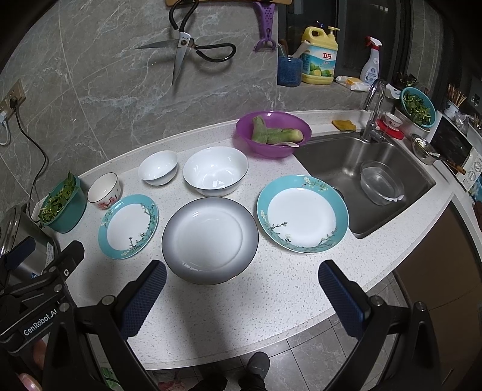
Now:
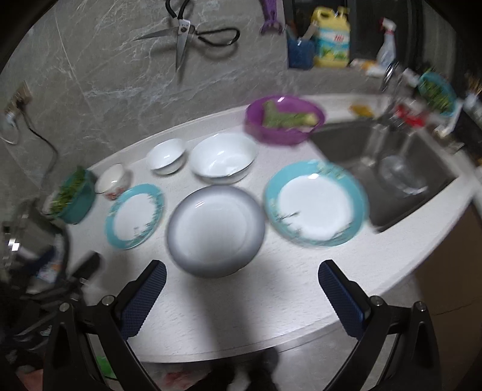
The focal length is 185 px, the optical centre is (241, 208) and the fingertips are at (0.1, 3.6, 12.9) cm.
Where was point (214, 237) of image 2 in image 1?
[210, 245]
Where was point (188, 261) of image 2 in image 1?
[185, 269]
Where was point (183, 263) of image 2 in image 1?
[181, 272]
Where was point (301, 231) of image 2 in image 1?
[290, 238]
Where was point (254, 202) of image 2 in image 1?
[246, 213]
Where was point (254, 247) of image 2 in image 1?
[249, 254]
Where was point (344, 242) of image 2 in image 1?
[330, 248]
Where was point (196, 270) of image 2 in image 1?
[193, 278]
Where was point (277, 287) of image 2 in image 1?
[270, 291]
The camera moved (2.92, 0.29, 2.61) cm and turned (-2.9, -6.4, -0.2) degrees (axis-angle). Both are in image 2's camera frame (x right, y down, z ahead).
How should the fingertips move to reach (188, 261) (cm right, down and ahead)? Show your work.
Same point in image 1: (185, 269)
Lens distortion: small
Corrected for the turn = (185, 269) rotated by (2.9, 6.4, 0.2) degrees = (207, 257)
Disparity in x = 207 - 188 = 19 px
Pixels from centre = 207 - 241 = -34 px
Depth = (focal length × move right - pixels from centre × move ahead) / disparity = (185 × 2.92 - (-34) × 2.61) / 19 = (540.2 - (-88.74)) / 19 = 628.94 / 19 = 33.1 cm
Right of the camera ≈ -10.0 cm
Down from the camera ≈ 10.1 cm
From the fingertips = (right, down, depth) - fingertips = (-10.0, 10.1, 33.1) - (0.1, 3.6, 12.9) = (-10.1, 6.5, 20.2) cm
Would the fingertips close on that exact spot? no
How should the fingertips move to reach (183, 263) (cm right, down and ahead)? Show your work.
Same point in image 1: (181, 272)
Lens distortion: too large to triangulate
Depth ≈ 32.1 cm
Right of the camera ≈ -10.7 cm
Down from the camera ≈ 10.3 cm
From the fingertips = (right, down, depth) - fingertips = (-10.7, 10.3, 32.1) - (0.1, 3.6, 12.9) = (-10.8, 6.7, 19.2) cm
Would the fingertips close on that exact spot? no
